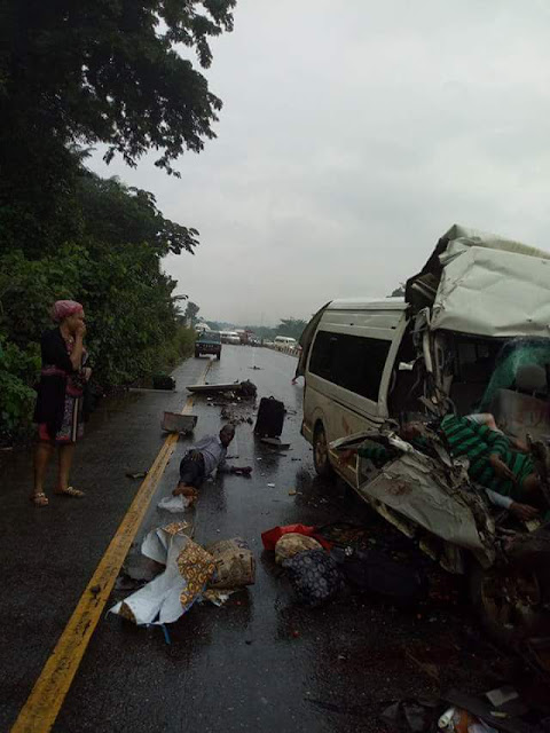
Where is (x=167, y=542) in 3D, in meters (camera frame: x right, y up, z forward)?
(-0.83, -1.37, 4.07)

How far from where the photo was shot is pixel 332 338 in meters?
7.23

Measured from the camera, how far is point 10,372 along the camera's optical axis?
7508 mm

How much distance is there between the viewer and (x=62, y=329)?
5383mm

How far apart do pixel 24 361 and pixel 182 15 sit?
1224cm

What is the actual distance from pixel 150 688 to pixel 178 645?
0.42 m

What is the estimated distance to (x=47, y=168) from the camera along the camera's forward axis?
1527cm

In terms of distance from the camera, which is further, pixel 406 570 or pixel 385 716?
pixel 406 570

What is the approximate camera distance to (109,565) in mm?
4184

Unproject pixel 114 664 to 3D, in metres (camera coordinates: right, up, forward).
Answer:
(-0.92, -1.70, 2.98)

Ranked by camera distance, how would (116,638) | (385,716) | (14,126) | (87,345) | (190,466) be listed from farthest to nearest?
(14,126) → (87,345) → (190,466) → (116,638) → (385,716)

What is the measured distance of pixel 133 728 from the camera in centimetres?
252

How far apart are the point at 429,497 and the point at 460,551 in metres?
0.48

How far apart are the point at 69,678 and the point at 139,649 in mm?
423

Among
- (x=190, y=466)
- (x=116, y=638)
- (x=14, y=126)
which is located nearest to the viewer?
(x=116, y=638)

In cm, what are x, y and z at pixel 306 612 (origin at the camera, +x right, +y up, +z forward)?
(23, -176, 375)

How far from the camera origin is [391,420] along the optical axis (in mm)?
4508

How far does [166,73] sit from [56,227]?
5864 millimetres

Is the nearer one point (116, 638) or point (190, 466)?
point (116, 638)

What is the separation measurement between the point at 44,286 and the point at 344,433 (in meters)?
5.62

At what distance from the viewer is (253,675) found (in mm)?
3002

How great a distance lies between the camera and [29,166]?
14844 mm

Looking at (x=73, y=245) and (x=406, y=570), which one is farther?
(x=73, y=245)
